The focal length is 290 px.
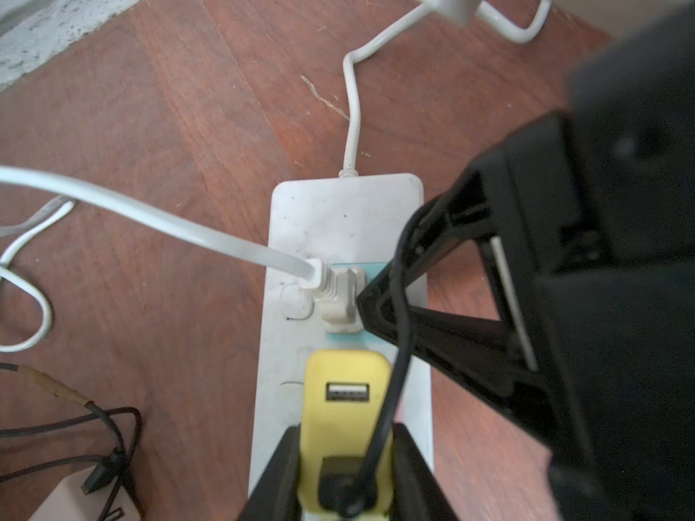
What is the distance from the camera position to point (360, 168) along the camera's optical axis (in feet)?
0.595

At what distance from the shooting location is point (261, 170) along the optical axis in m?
0.193

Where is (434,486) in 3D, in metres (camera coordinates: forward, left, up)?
(0.065, -0.019, -0.048)

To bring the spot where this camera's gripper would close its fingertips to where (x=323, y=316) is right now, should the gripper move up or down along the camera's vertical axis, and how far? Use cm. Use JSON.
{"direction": "up", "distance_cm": 2.8}

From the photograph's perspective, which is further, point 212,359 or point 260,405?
point 212,359

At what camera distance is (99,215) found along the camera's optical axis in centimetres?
21.0

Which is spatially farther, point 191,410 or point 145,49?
point 145,49

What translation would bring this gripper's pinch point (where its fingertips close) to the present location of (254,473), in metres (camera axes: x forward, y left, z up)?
(0.038, 0.043, -0.040)

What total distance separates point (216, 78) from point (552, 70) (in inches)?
8.83

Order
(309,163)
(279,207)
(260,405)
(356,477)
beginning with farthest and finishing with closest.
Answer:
1. (309,163)
2. (279,207)
3. (260,405)
4. (356,477)

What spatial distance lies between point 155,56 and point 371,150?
197 mm

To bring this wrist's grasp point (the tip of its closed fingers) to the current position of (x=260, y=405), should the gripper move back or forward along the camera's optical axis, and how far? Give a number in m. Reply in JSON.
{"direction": "forward", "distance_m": 0.044}

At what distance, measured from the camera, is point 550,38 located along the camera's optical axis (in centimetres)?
17.6

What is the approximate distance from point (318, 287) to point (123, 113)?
0.759ft

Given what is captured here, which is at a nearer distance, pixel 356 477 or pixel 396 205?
pixel 356 477

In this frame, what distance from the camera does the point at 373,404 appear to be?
0.269 feet

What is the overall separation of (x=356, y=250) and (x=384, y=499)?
9.5cm

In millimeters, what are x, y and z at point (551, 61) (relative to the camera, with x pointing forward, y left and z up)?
(173, -122, 111)

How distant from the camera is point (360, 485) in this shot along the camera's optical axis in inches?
2.70

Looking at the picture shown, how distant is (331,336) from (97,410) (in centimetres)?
12.9

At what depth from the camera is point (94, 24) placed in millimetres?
261

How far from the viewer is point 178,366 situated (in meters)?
0.176

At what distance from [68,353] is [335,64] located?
25.1cm

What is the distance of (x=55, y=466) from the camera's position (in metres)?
0.173

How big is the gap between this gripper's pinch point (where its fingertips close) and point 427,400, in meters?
0.049

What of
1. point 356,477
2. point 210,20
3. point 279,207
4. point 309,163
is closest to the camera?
point 356,477

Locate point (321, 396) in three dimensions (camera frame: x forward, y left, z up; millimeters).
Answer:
(84, 8, -37)
